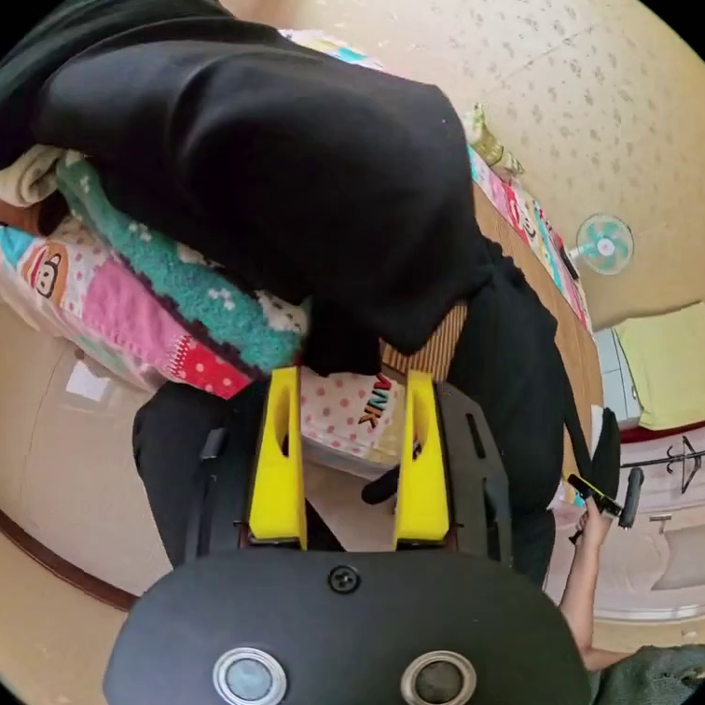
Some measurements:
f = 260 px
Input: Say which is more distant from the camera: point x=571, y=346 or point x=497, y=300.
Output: point x=571, y=346
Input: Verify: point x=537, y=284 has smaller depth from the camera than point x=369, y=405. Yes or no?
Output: no
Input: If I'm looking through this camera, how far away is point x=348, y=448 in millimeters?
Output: approx. 372 mm
